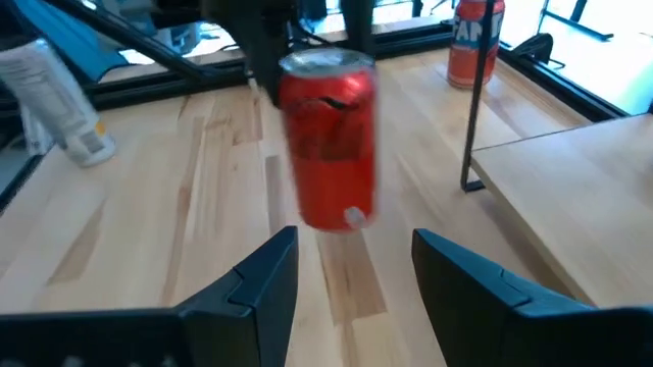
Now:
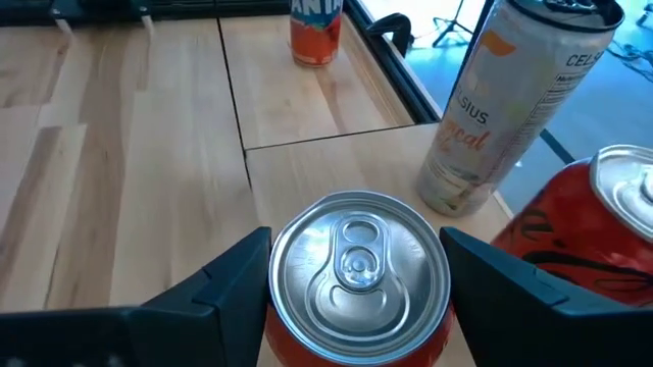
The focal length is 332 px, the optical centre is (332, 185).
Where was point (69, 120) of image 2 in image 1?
[284, 150]
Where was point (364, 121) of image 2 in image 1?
[541, 126]
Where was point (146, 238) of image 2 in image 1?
[388, 235]
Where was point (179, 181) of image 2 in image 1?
[395, 189]
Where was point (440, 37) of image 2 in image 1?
hidden
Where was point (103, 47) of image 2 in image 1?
hidden
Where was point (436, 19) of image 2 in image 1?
hidden
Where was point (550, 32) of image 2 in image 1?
out of view
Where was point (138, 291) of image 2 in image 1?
[401, 278]
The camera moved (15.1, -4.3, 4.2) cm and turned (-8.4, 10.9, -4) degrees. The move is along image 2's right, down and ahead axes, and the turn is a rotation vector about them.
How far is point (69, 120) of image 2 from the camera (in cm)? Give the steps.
Same point in image 1: (284, 150)
Lens distortion: small
Without the rotation = (284, 150) rotated by (8.4, -10.9, 4) degrees = (219, 91)
Shift in x = 219 - 69 = 150 px
Pixels from centre = 219 - 332 = -113 px
Depth = (focal length · move right - pixels from centre · move ahead) / shift = (332 · 15.1 - (-113) · 4.2) / 150 = (5013.2 - (-474.6)) / 150 = 5487.8 / 150 = 36.6 cm
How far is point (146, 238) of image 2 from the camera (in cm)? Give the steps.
Same point in image 1: (388, 235)
Lens distortion: small
Without the rotation = (388, 235) rotated by (8.4, -10.9, 4) degrees = (322, 187)
Shift in x = 322 - 146 = 176 px
Pixels from centre = 322 - 332 = -10 px
Depth = (focal length · move right - pixels from centre · move ahead) / shift = (332 · 15.1 - (-10) · 4.2) / 176 = (5013.2 - (-42)) / 176 = 5055.2 / 176 = 28.7 cm
